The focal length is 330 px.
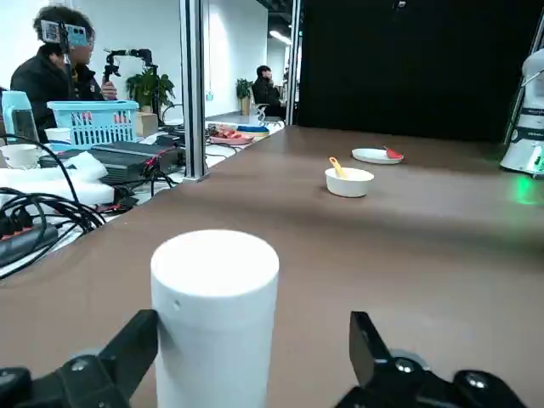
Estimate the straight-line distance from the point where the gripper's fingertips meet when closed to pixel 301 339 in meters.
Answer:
0.217

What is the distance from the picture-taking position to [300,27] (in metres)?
1.766

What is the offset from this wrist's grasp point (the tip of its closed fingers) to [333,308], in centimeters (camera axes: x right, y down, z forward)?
(8.1, 7.1, 24.6)

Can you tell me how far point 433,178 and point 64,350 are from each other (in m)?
0.990

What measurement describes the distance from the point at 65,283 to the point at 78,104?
0.892 m

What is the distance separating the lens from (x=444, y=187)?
90.3 centimetres

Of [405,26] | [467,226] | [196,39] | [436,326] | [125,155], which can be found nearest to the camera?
[436,326]

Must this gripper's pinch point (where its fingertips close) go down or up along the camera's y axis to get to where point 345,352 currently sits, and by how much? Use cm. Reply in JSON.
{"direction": "down", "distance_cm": 9.7}

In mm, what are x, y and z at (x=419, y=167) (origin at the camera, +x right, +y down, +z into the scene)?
(490, -138, 1105)

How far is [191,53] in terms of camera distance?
755 mm

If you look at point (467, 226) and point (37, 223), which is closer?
point (37, 223)

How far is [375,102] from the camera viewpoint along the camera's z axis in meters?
1.794

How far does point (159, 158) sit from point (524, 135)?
1164 millimetres

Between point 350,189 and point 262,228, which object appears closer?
point 262,228

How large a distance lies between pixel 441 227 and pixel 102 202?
67.1 cm

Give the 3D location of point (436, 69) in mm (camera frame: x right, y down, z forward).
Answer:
(832, -713, 1671)

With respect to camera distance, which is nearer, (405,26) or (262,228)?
(262,228)

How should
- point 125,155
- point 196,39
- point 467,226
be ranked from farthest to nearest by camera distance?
1. point 125,155
2. point 196,39
3. point 467,226

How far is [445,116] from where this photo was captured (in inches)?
68.34

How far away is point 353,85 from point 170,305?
1866 millimetres

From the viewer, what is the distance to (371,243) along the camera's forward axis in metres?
0.569

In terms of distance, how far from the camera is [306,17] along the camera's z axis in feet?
5.715

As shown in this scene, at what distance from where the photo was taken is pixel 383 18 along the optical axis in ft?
5.418

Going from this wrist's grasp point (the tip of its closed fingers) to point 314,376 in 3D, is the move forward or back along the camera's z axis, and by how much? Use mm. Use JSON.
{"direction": "forward", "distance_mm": 151}

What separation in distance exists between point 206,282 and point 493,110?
199.9 centimetres

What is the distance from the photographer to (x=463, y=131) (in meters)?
1.740

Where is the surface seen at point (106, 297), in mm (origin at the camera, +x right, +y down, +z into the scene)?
(-205, 109, 402)
